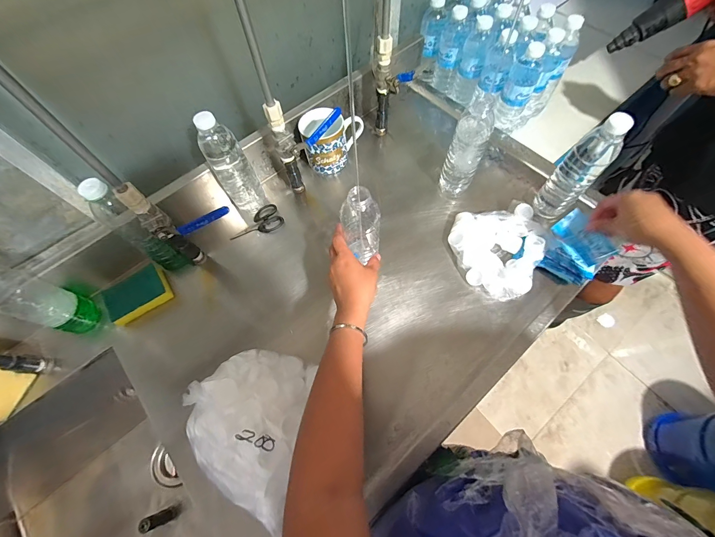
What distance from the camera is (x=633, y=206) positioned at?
0.42 metres

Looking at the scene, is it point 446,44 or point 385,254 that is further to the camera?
point 446,44

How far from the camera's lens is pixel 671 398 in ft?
4.12

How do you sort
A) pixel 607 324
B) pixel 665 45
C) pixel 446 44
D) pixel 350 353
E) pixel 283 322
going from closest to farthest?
pixel 350 353 < pixel 283 322 < pixel 446 44 < pixel 665 45 < pixel 607 324

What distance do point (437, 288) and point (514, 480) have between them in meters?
0.35

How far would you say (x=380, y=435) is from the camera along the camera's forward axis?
1.562 ft

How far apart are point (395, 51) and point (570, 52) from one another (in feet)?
1.23

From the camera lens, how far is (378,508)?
0.42 m

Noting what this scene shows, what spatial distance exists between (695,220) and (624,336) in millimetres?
863

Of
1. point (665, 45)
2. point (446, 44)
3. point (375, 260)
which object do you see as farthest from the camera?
point (665, 45)

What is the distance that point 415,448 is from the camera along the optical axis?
0.47 metres

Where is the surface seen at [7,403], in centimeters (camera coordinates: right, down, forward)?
(-57.9, 22.3, 51.4)

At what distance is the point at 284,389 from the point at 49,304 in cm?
41.7

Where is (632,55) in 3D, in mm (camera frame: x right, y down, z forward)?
(779, -604, 880)

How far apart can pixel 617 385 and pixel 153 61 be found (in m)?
1.83

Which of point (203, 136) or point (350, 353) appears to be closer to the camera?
point (350, 353)

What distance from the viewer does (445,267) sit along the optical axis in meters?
0.60

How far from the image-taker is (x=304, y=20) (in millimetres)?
609

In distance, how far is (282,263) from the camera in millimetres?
619

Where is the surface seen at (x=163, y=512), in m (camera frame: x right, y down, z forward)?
(-0.452, 0.568, 0.724)

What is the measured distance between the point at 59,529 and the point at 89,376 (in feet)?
1.21

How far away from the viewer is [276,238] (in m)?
0.64

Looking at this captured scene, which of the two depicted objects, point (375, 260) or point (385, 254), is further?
point (385, 254)
